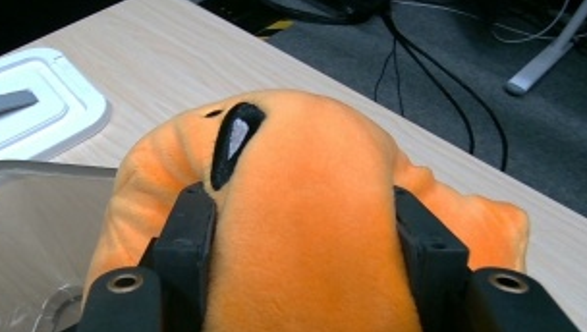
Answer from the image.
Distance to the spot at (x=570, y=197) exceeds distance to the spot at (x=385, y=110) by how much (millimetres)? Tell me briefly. The range offset of the spot at (x=570, y=197) beyond the spot at (x=385, y=110) is 821mm.
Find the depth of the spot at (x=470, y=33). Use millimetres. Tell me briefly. The spot at (x=470, y=33) has a depth from the camera of 1857mm.
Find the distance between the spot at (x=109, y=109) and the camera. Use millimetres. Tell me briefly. The camera sees the spot at (x=109, y=109) at a depth of 445mm.
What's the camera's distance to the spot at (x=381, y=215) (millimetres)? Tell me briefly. The spot at (x=381, y=215) appears at a camera distance of 88mm.
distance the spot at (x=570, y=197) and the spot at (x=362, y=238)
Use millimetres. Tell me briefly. The direct distance between the spot at (x=570, y=197) and the spot at (x=362, y=238) works out to 1482mm.
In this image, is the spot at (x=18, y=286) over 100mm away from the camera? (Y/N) Y
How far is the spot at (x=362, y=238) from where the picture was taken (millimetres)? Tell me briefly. The spot at (x=362, y=238) appears at a camera distance of 84mm.
